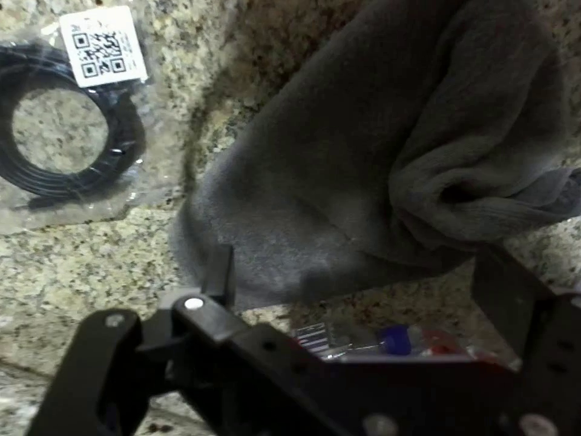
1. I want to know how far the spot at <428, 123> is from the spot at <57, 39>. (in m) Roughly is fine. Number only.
0.28
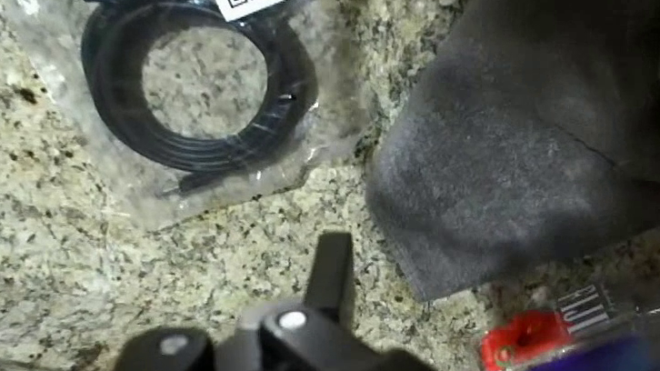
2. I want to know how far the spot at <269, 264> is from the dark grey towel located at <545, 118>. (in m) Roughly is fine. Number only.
0.23
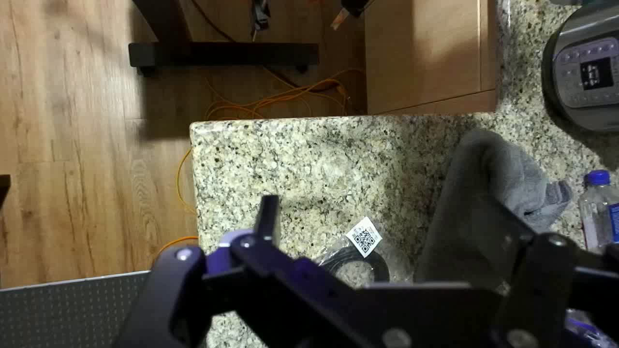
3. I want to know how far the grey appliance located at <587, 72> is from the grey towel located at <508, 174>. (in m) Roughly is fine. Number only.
0.20
